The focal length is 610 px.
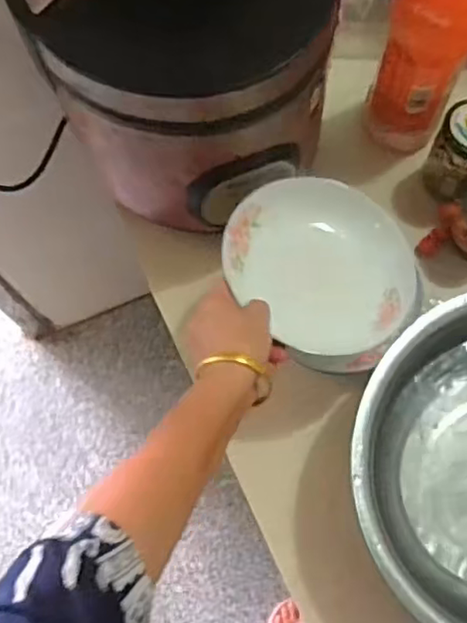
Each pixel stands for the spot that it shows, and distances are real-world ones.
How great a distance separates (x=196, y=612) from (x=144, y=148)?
2.777 feet

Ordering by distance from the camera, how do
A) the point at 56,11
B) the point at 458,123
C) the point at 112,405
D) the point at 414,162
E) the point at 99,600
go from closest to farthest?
the point at 99,600, the point at 56,11, the point at 458,123, the point at 414,162, the point at 112,405

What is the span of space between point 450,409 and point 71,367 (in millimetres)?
837

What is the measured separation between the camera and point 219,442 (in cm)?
42.7

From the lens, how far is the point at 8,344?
1256 millimetres

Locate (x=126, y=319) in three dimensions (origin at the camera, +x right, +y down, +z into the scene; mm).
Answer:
(-203, 23, 1227)

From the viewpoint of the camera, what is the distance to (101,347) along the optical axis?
1234 mm

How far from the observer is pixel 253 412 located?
60.4 centimetres

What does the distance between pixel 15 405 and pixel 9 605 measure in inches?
38.22

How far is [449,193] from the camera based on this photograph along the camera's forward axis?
676 millimetres

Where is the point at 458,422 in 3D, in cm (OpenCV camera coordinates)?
(23.3, 11.4, 59.8)

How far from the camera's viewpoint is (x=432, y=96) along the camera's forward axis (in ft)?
2.10

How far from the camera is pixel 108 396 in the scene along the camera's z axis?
3.924ft

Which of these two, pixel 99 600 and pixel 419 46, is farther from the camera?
pixel 419 46

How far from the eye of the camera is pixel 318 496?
60.0 cm

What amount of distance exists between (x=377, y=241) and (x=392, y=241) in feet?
0.04

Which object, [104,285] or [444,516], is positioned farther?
[104,285]

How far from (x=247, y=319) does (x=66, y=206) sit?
2.369ft

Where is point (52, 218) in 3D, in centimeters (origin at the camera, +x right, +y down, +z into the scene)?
(-30.2, -14.8, 112.5)

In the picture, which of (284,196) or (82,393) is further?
(82,393)

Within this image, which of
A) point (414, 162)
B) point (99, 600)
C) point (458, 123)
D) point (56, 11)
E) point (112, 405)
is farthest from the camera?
point (112, 405)

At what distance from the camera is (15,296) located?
44.10 inches

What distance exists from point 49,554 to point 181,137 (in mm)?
353
